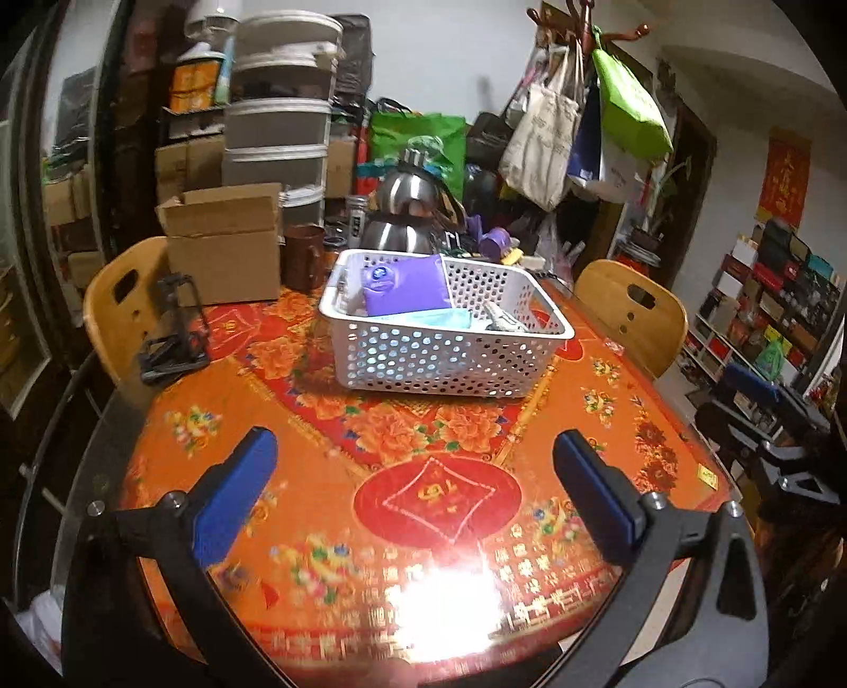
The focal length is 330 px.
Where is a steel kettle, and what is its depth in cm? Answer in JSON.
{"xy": [405, 217], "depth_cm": 58.0}
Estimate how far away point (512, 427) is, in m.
0.403
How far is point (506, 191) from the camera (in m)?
1.254
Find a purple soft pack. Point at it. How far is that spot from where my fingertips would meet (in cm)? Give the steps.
Where the fingertips would meet: pixel (414, 418), depth ≈ 13.1 cm
Purple soft pack: pixel (408, 286), depth ≈ 44.9 cm
Forward = object depth − fingertip depth = 44.9 − 13.1 = 31.8 cm
Right of the fingertips ≈ -0.9 cm
Down from the fingertips ≈ -10.1 cm
Distance = √(forward² + right² + down²) = √(31.8² + (-0.9)² + (-10.1)²) = 33.4 cm
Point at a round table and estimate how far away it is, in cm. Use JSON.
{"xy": [297, 466], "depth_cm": 31.5}
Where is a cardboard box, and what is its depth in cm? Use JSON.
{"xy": [223, 244], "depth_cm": 47.2}
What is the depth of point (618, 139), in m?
0.719
